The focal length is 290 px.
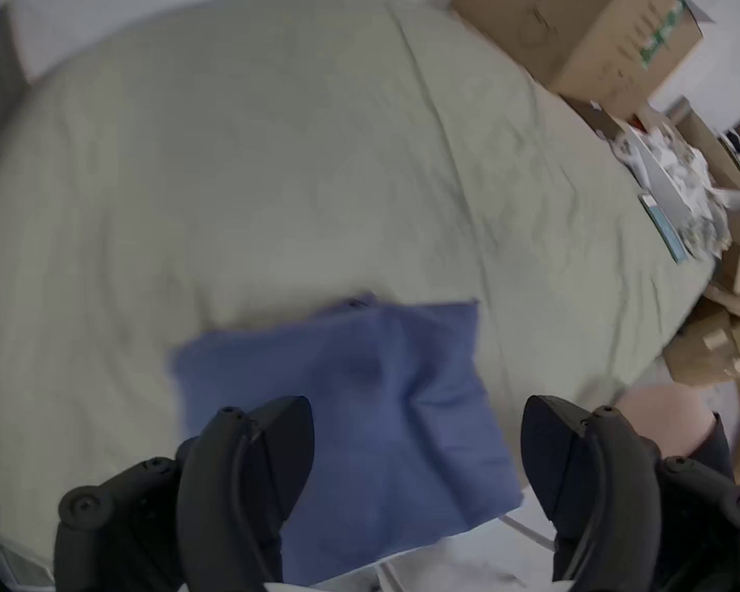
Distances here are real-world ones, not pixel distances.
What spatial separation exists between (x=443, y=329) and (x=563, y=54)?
2.451 ft

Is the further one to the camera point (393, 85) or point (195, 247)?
point (393, 85)

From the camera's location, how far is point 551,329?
0.899 feet

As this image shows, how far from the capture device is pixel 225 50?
1.293 ft

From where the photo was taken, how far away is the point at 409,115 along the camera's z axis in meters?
0.37

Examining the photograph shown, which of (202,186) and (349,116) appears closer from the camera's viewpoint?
(202,186)

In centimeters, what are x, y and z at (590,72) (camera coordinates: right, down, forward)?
(54.5, -57.6, 45.3)

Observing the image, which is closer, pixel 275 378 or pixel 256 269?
pixel 275 378

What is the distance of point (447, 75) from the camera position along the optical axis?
450mm

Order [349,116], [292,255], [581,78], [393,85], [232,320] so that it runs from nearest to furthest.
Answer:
[232,320] → [292,255] → [349,116] → [393,85] → [581,78]

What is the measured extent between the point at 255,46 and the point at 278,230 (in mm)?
457

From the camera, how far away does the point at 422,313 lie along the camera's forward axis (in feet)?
0.81

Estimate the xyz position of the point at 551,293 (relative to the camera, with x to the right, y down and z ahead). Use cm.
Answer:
(20.6, -0.1, 29.2)

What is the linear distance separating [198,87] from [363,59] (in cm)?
29.4

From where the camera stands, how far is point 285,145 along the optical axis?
12.30 inches

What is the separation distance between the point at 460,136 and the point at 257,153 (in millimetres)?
279

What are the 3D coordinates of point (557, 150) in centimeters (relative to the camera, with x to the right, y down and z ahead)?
(34.0, -27.0, 42.1)

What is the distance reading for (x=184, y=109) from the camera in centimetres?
31.9

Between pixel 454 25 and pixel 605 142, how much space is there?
1.998 ft

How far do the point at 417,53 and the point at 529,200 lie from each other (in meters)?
0.42

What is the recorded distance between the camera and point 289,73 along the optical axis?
1.236ft

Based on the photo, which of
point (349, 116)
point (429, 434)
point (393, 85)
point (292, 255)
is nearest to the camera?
point (429, 434)

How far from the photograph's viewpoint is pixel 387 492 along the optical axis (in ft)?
0.65
